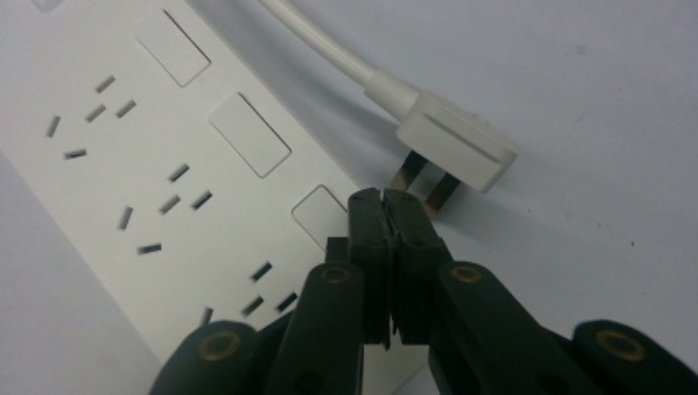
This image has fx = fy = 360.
### In three-dimensional space, how far apart are the plug at (456, 152) and pixel (641, 288)? Give it in millimetres. Answer in JSON.
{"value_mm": 89}

### Which one is closer up, pixel (641, 288) or the plug at (456, 152)? Answer in JSON.
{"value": "plug at (456, 152)"}

### 400 millimeters — is pixel (274, 18) closer than that to the camera? Answer in JSON.
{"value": true}

### Please tell me the depth of pixel (148, 173) as seen from the camera. Give it in millimetres. Answer in JSON.
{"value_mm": 121}

### How much distance separates the camera from pixel (127, 229)? Give it in millimetres. Answer in JSON.
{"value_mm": 119}

### What depth would a depth sensor at the camera report for pixel (65, 376)? Give it in millimetres. Answer in JSON.
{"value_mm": 138}

